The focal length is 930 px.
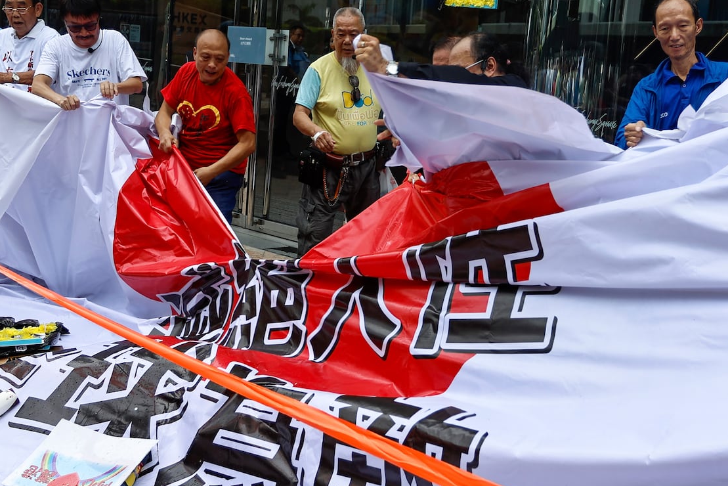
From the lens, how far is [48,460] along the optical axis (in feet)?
9.78

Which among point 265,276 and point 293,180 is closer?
point 265,276

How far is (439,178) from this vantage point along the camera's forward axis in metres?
3.29

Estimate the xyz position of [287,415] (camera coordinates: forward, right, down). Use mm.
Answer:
(2803, -232, 519)

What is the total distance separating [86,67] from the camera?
521cm

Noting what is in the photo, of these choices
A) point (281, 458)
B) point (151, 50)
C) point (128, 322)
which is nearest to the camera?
point (281, 458)

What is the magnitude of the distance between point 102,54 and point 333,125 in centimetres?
140

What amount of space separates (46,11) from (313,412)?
8.17m

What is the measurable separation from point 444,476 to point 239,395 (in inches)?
36.6

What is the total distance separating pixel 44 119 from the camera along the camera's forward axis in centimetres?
487

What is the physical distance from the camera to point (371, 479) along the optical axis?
2.57 meters

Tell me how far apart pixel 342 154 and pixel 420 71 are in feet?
6.53

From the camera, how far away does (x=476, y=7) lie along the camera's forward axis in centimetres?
601

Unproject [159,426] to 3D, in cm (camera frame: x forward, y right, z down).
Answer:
(312, -69, 62)

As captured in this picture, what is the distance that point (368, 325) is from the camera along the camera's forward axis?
3153mm

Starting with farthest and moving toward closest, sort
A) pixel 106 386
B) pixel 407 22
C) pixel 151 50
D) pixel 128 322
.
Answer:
pixel 151 50
pixel 407 22
pixel 128 322
pixel 106 386

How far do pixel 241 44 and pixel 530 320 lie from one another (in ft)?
17.6

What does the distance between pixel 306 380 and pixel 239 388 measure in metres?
0.37

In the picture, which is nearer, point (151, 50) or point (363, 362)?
point (363, 362)

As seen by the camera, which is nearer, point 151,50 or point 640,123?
point 640,123

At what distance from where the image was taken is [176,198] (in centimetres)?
456

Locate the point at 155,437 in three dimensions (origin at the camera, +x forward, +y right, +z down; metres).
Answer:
(3.10, -0.70, 0.65)

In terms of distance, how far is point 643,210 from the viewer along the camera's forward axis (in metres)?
2.54
